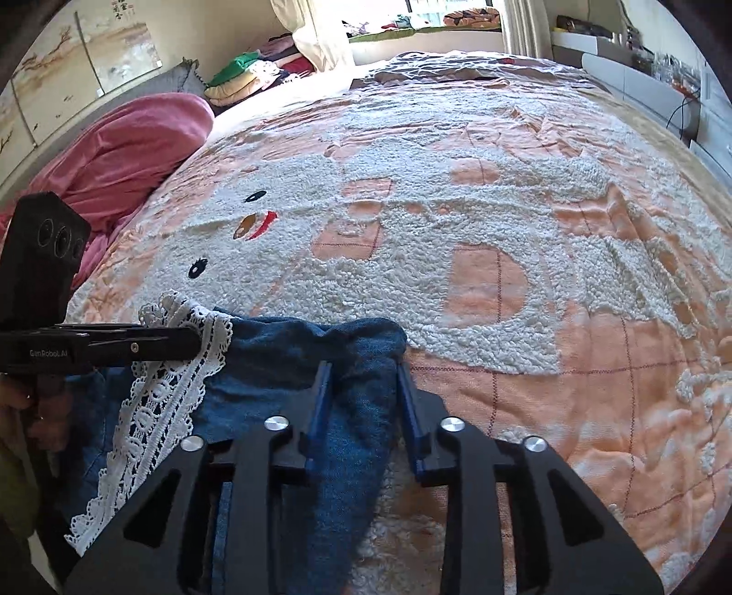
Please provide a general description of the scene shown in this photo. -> The photo shows a bedroom in which a large bed is covered with a peach and white bedspread bearing a cartoon animal face. Black gripper jaws extend from the bottom edge towards a blue fabric item, while a hand holds another black device at the left. A pink bundle of fabric, a stack of folded textiles and a window with pale curtains are visible beyond.
The bedspread at (x=503, y=206) further away than the blue pants at (x=284, y=348)? -> Yes
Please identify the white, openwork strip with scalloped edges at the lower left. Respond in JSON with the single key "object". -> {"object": "lace trim"}
Distance of pixel (x=534, y=165) from the lens? -> About 19.3 centimetres
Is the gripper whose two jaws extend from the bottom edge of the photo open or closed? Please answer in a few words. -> It is partly open.
